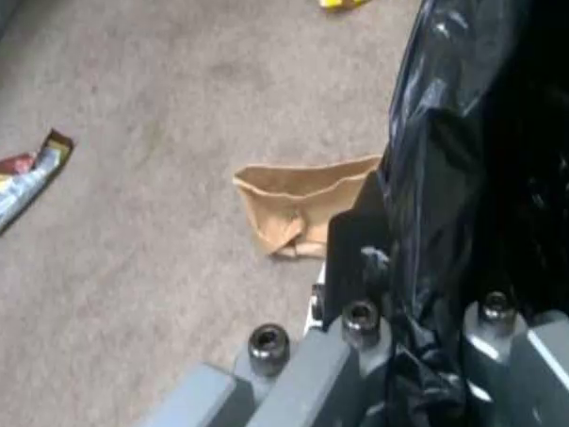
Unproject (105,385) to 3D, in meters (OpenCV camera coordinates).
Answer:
(-0.181, 0.131, 0.493)

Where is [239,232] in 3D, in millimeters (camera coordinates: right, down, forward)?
(-51, 16, 550)

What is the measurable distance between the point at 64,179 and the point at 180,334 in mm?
277

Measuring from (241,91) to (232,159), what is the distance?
10.2 centimetres

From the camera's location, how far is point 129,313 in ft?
1.74

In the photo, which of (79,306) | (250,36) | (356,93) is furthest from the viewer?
(250,36)

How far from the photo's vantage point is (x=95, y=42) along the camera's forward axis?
0.81 metres

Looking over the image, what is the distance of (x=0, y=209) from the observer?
62.2 centimetres

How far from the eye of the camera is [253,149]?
61.2 cm

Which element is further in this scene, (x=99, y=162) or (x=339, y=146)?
(x=99, y=162)

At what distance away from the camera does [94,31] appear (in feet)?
2.70

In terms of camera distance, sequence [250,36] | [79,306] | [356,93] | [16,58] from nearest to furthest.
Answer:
1. [79,306]
2. [356,93]
3. [250,36]
4. [16,58]

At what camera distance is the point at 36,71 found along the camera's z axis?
0.80 metres

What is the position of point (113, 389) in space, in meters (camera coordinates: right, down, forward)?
(-0.171, 0.133, 0.489)

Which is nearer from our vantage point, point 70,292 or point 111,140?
point 70,292

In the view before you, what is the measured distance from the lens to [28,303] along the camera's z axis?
22.31 inches

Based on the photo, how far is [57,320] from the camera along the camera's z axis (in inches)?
21.49

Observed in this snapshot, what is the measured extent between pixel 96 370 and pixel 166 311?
81 millimetres

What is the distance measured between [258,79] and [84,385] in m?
0.37

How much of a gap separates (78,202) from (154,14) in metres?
0.32

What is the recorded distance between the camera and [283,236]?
1.646 ft

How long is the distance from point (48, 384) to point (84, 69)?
41.5 cm
